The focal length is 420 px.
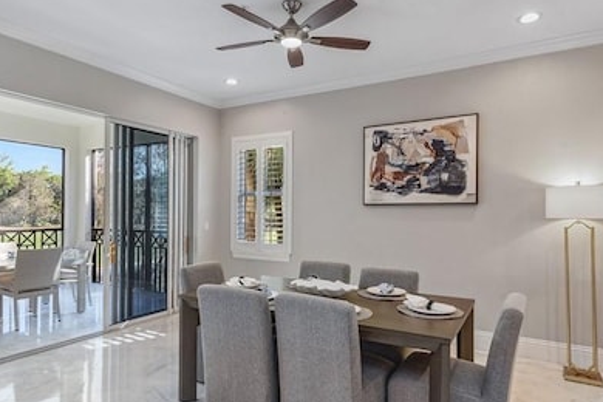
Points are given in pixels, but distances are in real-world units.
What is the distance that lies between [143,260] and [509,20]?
4.35 m

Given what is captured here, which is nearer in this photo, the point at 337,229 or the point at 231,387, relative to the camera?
the point at 231,387

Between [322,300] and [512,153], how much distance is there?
279cm

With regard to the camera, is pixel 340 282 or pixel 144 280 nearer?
pixel 340 282

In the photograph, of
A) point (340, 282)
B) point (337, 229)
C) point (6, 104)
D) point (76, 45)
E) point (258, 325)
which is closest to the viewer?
point (258, 325)

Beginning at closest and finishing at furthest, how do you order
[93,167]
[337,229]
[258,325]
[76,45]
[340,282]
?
[258,325], [340,282], [76,45], [337,229], [93,167]

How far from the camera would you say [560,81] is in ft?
12.2

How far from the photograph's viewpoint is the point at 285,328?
2.15 meters

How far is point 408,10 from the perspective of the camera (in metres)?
3.20

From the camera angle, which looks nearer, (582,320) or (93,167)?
(582,320)

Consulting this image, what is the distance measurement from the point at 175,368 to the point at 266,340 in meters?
1.58

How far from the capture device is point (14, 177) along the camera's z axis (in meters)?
6.82

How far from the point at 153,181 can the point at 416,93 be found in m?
3.14

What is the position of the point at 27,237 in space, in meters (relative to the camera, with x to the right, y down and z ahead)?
(-4.67, 0.63, 6.98)

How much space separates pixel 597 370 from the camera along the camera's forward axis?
10.9 feet

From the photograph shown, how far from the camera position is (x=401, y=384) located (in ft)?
7.35

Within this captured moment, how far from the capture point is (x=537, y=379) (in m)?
3.30

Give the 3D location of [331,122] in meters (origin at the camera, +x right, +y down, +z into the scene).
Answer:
(0.34, -0.89, 4.88)

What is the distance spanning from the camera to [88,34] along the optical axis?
370 centimetres

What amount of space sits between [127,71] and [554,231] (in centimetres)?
445

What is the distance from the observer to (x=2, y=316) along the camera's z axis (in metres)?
4.90

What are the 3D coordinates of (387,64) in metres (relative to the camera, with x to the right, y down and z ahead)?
(0.86, -1.38, 4.32)

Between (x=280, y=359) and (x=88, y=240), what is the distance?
6.42 m
